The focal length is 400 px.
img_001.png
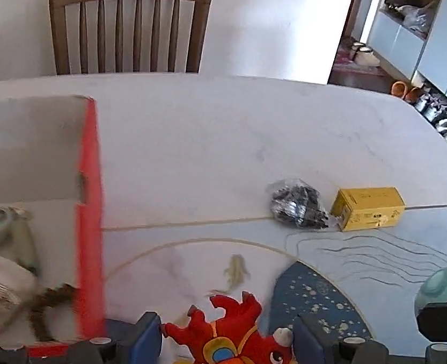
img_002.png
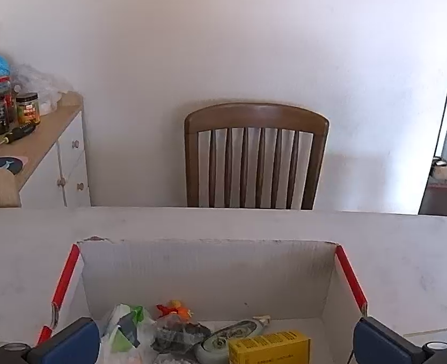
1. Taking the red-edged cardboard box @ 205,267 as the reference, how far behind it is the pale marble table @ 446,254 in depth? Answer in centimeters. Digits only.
17.6
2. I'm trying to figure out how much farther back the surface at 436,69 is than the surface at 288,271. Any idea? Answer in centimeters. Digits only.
86.2
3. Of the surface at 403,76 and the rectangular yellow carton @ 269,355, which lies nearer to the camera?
rectangular yellow carton @ 269,355
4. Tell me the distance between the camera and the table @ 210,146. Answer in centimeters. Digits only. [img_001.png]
46.0
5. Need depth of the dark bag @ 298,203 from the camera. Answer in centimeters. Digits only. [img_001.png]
37.4
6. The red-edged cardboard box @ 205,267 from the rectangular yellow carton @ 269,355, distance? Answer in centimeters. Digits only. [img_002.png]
12.0
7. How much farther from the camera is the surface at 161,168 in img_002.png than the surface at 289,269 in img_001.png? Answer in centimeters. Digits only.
100.1
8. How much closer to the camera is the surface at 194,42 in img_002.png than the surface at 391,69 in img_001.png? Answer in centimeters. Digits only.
156.0
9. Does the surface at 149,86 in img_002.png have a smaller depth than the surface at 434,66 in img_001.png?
yes
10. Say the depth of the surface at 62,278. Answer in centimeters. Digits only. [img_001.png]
29.7
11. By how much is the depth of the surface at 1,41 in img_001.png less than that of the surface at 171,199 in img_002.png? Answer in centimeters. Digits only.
34.2
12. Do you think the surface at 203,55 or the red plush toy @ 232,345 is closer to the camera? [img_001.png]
red plush toy @ 232,345
